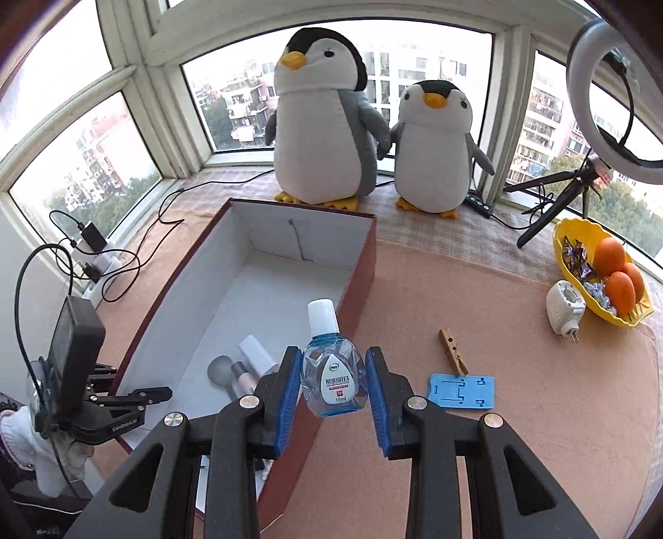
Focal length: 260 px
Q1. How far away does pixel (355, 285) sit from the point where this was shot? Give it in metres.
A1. 0.231 m

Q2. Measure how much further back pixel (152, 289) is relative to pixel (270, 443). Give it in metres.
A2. 0.302 m

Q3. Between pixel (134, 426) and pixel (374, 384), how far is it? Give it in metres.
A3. 0.229 m

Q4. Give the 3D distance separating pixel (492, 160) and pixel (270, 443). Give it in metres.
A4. 0.468 m

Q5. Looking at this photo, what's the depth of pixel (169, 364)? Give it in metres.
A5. 0.251 m

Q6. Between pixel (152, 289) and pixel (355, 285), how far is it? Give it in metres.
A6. 0.359 m

